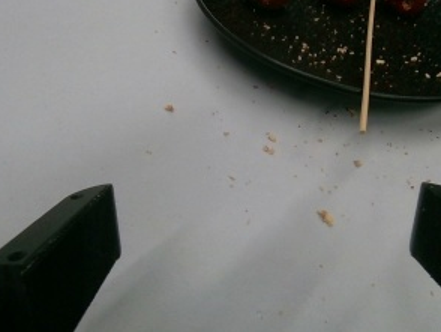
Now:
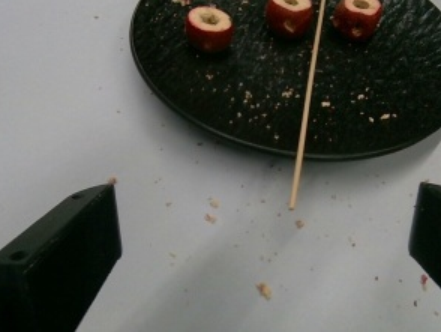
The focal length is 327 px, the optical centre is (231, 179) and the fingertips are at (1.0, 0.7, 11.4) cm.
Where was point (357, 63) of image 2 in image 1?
[407, 34]
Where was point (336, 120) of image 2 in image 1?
[393, 74]
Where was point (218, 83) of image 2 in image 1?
[275, 33]
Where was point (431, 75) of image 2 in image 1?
out of view
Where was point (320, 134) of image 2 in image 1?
[379, 81]
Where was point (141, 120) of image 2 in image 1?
[197, 62]
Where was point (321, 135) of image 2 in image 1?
[381, 83]
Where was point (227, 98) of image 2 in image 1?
[286, 45]
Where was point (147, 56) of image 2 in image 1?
out of view
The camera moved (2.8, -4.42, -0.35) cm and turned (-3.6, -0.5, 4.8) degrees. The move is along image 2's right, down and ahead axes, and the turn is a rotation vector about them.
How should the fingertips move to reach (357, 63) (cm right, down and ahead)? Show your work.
Same point in image 1: (407, 34)
Lens distortion: small
With the camera's turn undone = (407, 34) rotated by (3.6, 0.5, -4.8) degrees = (402, -7)
Parallax in y = -7 - 63 = -70 px
Pixels from centre = -7 - 179 = -186 px
Depth = (focal length * move down - pixels from centre * move ahead) / parallax = (327 * (-4.42) - (-186) * (-0.35)) / (-70) = (-1445.34 - 65.1) / (-70) = -1510.44 / (-70) = 21.6 cm
Right of the camera = (x - centre x) * depth / focal length = (357 - 231) * 21.6 / 327 = 8.3 cm
Down from the camera = (y - centre y) * depth / focal length = (63 - 179) * 21.6 / 327 = -7.7 cm
From the fingertips = (right, down, depth) - fingertips = (8.3, -7.7, 21.6) - (1.0, 0.7, 11.4) = (7.3, -8.4, 10.2) cm
Would closing now pinch that exact spot? no
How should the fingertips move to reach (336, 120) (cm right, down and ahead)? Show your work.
Same point in image 1: (393, 74)
Lens distortion: small
With the camera's turn undone = (393, 74) rotated by (3.6, 0.5, -4.8) degrees = (390, 37)
Parallax in y = 37 - 120 = -83 px
Pixels from centre = 37 - 179 = -142 px
Depth = (focal length * move down - pixels from centre * move ahead) / parallax = (327 * (-4.42) - (-142) * (-0.35)) / (-83) = (-1445.34 - 49.7) / (-83) = -1495.04 / (-83) = 18.0 cm
Right of the camera = (x - centre x) * depth / focal length = (336 - 231) * 18.0 / 327 = 5.8 cm
Down from the camera = (y - centre y) * depth / focal length = (120 - 179) * 18.0 / 327 = -3.2 cm
From the fingertips = (right, down, depth) - fingertips = (5.8, -3.2, 18.0) - (1.0, 0.7, 11.4) = (4.8, -3.9, 6.6) cm
Would closing now pinch that exact spot? no
